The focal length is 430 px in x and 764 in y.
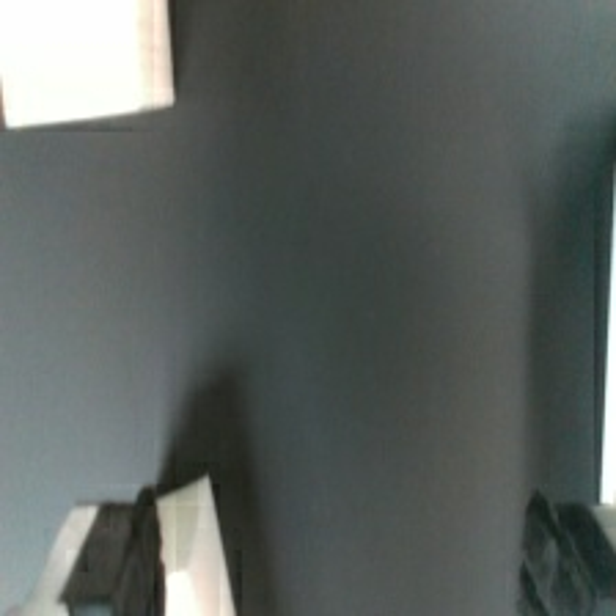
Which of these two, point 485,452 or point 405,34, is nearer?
point 405,34

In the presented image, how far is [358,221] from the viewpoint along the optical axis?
0.451ft

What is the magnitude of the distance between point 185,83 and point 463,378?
10.4 cm

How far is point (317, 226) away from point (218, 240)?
31mm

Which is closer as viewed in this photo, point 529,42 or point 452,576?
point 529,42

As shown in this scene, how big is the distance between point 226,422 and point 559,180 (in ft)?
0.380

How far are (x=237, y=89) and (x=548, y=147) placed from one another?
0.097 m

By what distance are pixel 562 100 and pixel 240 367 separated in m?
0.112

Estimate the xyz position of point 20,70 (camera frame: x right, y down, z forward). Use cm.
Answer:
(-6.9, -3.1, 10.3)

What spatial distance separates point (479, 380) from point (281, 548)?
0.075 meters

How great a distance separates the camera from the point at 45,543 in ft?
0.487

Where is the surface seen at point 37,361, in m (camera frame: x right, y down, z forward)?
(-0.088, 0.011, 0.140)

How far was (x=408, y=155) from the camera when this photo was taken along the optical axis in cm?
13.5

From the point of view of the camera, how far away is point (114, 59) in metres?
0.109

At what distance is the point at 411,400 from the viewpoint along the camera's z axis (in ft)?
0.482

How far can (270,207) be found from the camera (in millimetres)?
136

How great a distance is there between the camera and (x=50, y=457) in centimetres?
14.5

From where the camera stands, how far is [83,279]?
0.449ft

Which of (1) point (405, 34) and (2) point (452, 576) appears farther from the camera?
(2) point (452, 576)

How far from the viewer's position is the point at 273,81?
13.0cm

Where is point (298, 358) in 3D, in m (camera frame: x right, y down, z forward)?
(-0.005, 0.010, 0.143)
